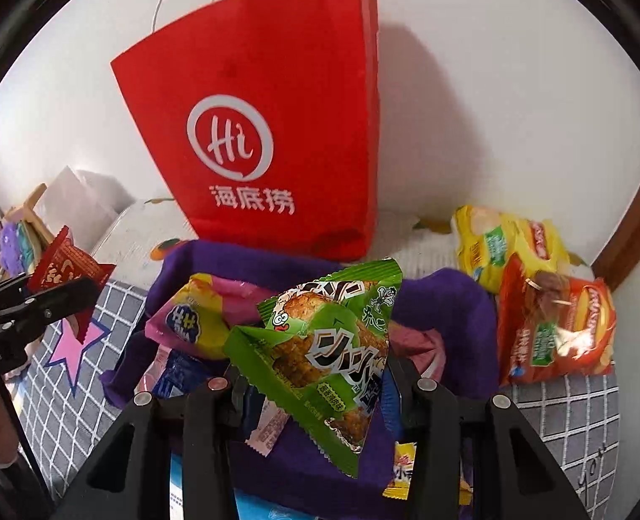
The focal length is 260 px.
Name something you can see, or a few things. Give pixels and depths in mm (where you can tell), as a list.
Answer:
- red packet [64,269]
- purple cloth [456,294]: 209 mm
- green snack packet [326,353]: 81 mm
- red paper bag [267,122]: 165 mm

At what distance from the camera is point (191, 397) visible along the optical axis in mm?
66

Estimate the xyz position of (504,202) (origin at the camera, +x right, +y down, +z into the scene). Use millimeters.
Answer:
(252, -81, 283)

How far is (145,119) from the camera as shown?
176 millimetres

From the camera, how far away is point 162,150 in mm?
207

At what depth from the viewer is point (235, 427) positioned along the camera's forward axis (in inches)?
2.46

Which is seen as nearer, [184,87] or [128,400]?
[184,87]

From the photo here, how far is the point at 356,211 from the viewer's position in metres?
0.220

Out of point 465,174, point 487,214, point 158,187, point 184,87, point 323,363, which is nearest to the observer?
point 323,363

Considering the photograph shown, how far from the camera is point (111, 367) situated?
8.51 inches

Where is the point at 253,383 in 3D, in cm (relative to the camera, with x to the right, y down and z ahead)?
(-2.0, 3.7, 6.9)

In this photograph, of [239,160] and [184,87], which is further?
[239,160]

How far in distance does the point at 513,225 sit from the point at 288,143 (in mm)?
248

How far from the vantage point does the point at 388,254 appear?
0.295 metres

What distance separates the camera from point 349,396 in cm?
8.1

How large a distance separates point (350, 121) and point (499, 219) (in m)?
0.201

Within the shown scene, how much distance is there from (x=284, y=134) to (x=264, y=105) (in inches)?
1.05

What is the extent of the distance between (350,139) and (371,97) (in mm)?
35
